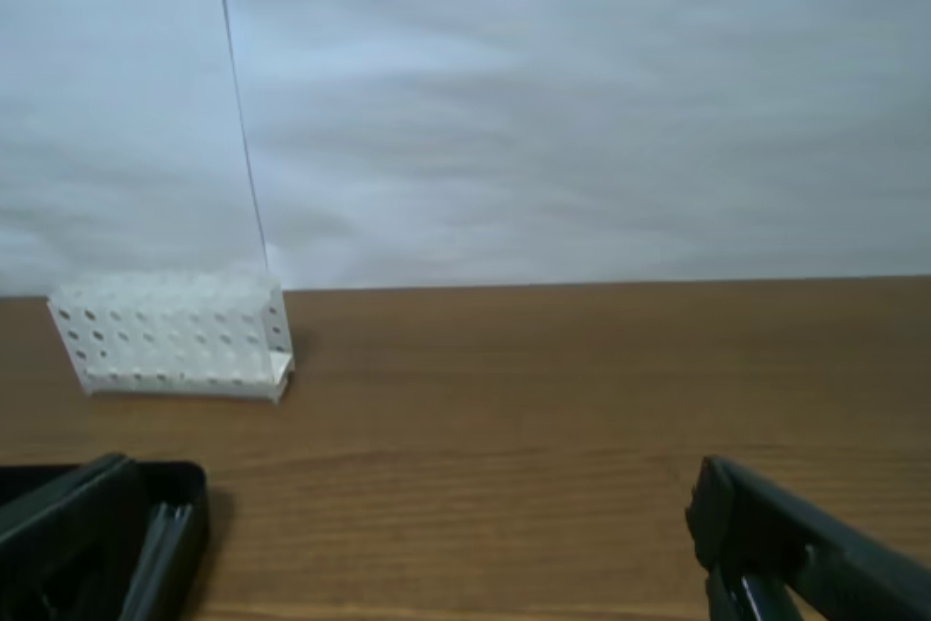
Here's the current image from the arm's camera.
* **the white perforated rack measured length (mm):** 185
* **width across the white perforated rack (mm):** 102
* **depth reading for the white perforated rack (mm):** 448
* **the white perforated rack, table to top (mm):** 94
